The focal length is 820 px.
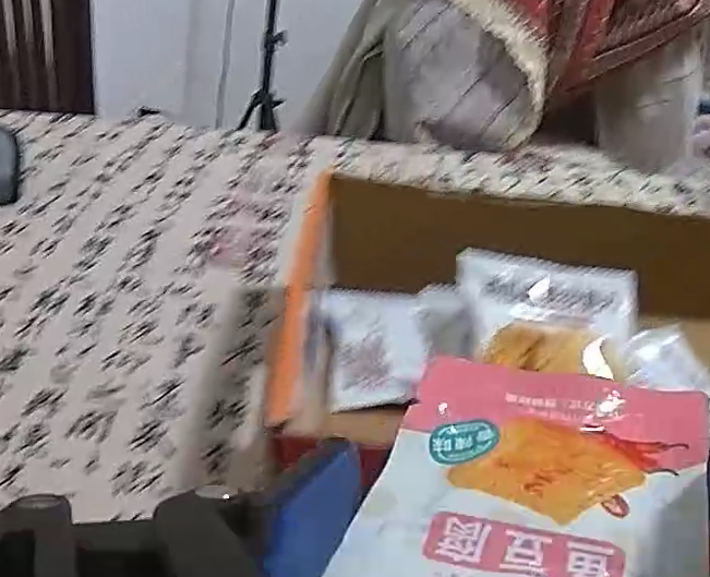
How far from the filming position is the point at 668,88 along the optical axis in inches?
47.70

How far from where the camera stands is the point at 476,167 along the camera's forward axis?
685mm

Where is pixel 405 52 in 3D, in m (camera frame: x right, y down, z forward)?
(0.066, -0.342, 1.159)

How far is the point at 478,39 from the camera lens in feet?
3.657

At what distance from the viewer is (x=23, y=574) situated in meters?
0.092

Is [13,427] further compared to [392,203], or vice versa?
[392,203]

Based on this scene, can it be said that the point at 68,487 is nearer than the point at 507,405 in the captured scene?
No

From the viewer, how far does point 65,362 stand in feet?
1.270

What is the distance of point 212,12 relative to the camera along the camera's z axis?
1.802 metres

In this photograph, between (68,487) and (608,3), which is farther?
(608,3)

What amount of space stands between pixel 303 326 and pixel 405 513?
0.171m

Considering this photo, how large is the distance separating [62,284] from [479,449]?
0.358m

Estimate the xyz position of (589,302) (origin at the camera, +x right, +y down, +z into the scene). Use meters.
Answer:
(0.083, 0.005, 0.283)

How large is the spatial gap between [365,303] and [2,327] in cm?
19.9

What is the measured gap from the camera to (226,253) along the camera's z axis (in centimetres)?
50.5

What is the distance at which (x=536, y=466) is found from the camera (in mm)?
150

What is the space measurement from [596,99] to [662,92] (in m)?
0.111

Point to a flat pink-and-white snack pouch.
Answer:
(533, 519)
